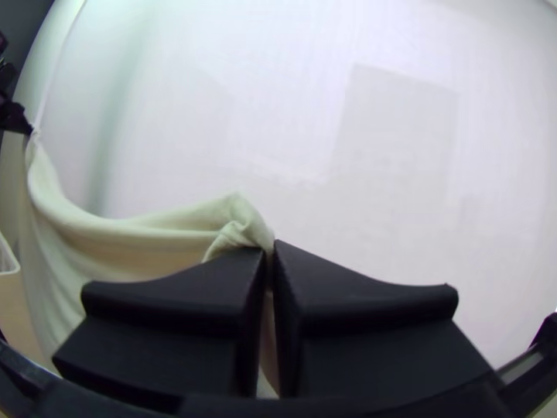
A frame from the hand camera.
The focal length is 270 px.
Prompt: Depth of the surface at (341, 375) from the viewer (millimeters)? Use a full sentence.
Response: From the viewpoint of this photo, the surface at (341, 375) is 33 mm away.

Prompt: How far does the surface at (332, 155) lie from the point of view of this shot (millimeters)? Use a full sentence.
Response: The distance between the lens and the surface at (332, 155) is 476 mm.

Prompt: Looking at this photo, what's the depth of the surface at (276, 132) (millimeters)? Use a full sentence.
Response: The distance between the camera and the surface at (276, 132) comes out to 498 mm.

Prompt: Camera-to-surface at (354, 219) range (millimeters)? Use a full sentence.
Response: The distance between the lens and the surface at (354, 219) is 473 mm.

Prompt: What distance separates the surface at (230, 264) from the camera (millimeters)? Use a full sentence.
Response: The camera sees the surface at (230, 264) at a depth of 73 mm.

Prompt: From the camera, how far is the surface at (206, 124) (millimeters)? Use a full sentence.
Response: The depth of the surface at (206, 124) is 533 mm.

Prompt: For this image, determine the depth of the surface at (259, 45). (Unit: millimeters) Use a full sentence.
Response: From where the picture was taken, the surface at (259, 45) is about 496 mm away.

